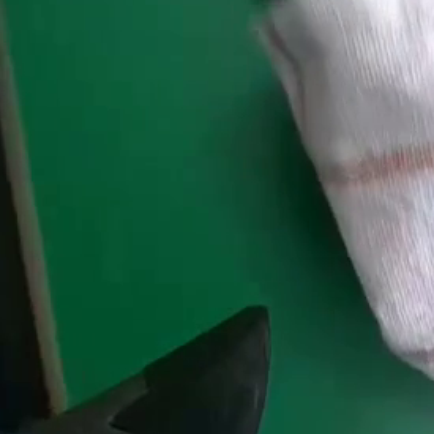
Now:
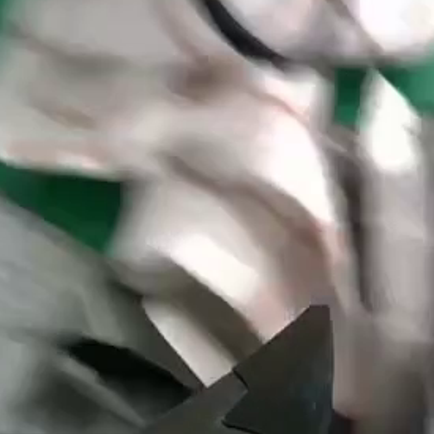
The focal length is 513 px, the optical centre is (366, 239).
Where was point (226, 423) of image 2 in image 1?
on the gripper
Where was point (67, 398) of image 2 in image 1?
out of view
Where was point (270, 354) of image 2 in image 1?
on the gripper
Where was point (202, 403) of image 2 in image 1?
on the gripper
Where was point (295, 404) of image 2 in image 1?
on the gripper
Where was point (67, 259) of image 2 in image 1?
out of view
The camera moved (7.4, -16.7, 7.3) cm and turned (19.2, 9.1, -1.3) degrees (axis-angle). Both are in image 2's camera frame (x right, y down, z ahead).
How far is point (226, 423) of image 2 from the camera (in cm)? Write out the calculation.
Match in image 1: it moves with the camera, so can't triangulate
Estimated depth ≈ 5.9 cm
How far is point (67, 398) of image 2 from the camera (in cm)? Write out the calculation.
Match in image 1: out of view, so can't triangulate
Estimated depth ≈ 19.1 cm
